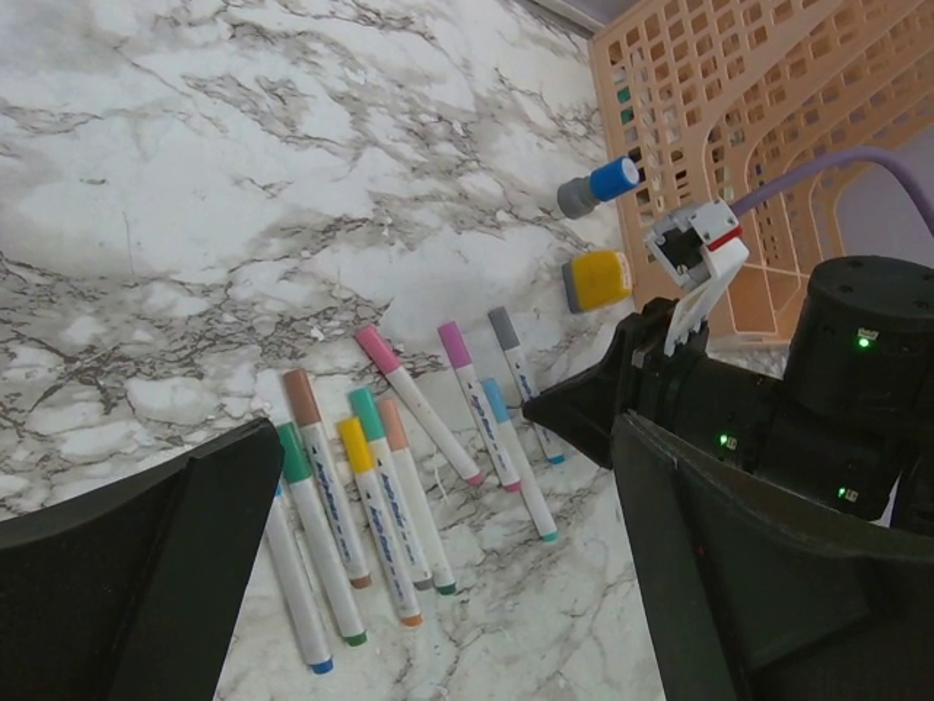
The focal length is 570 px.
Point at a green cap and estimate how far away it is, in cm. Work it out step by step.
Position in the image: (361, 397)
Opposite edges: (359, 390), (374, 439)
Size in pixels = √((374 − 359)² + (439 − 390)²) = 51 px
Real size ≈ 2.9 cm
Distance from the camera = focal length × real size / size in pixels = 570 × 2.9 / 51 = 32.4 cm
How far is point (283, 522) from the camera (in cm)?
28.4
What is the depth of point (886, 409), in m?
0.25
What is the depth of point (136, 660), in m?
0.09
